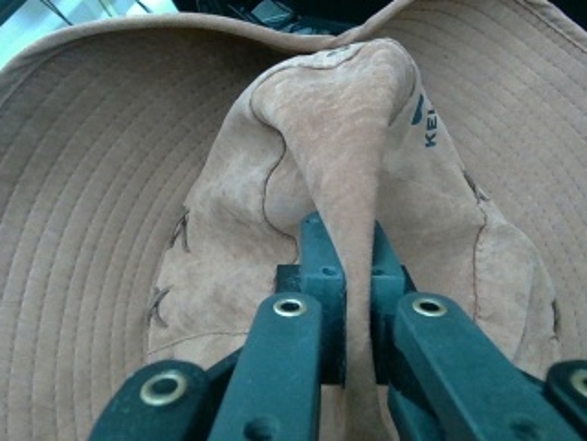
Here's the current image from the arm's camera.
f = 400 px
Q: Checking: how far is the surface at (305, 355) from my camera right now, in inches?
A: 2.5
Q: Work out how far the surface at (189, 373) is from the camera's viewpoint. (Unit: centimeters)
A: 6.1
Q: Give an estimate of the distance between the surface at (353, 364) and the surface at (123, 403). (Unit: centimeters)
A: 4.6
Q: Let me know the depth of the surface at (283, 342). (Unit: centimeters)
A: 6.6
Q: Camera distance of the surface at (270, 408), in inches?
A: 2.1
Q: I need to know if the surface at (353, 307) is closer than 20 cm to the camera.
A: yes
